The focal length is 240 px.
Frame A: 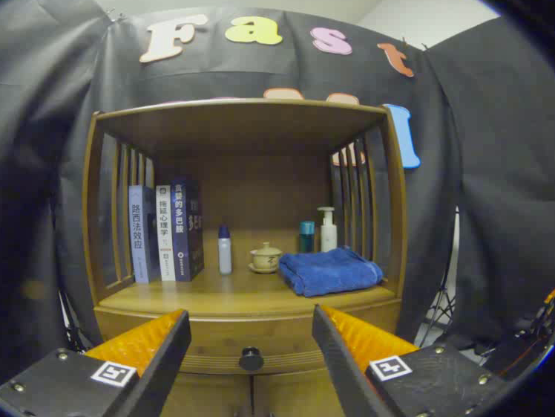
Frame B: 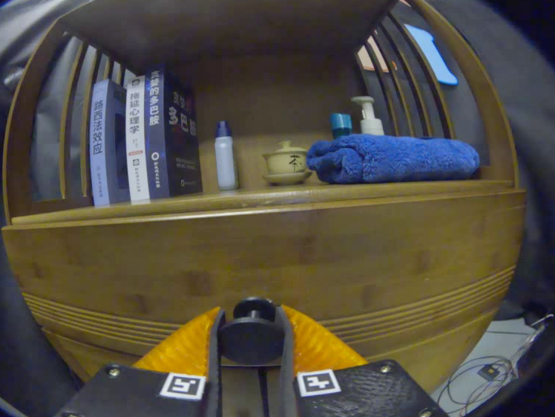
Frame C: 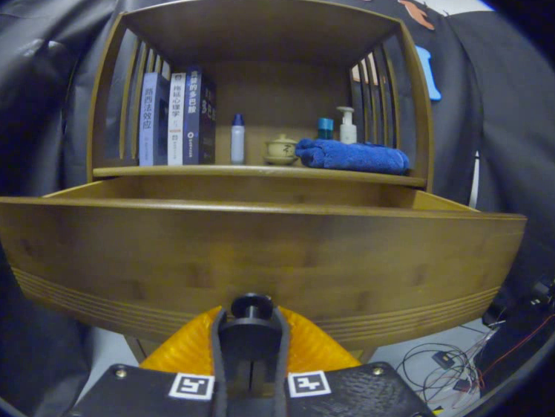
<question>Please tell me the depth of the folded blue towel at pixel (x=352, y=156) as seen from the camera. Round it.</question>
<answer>roughly 36 cm</answer>
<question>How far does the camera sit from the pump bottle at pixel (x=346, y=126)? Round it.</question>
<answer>roughly 57 cm</answer>
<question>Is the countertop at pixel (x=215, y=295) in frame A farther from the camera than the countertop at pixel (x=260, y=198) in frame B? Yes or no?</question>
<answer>yes</answer>
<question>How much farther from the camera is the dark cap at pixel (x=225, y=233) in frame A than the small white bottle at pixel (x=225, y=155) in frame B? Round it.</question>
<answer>21 cm</answer>
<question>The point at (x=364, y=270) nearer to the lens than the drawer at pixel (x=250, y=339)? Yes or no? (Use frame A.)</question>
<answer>no</answer>
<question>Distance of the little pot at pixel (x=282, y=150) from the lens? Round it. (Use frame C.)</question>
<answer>roughly 54 cm</answer>
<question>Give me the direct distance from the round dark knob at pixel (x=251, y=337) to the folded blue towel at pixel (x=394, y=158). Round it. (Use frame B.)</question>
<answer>roughly 19 cm</answer>
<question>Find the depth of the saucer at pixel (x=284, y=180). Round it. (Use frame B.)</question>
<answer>roughly 39 cm</answer>
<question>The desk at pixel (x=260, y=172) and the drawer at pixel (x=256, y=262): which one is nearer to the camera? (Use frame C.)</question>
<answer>the drawer</answer>
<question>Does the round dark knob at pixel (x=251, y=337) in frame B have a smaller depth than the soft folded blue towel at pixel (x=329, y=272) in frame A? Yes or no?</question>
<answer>yes</answer>
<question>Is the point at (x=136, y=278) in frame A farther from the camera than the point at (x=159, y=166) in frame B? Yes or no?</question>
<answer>yes</answer>
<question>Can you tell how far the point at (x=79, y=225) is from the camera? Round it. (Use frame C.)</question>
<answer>roughly 13 cm</answer>
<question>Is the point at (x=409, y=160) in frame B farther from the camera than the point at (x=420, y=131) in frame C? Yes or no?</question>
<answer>no</answer>
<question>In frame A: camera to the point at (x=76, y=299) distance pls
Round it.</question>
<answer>roughly 52 cm</answer>
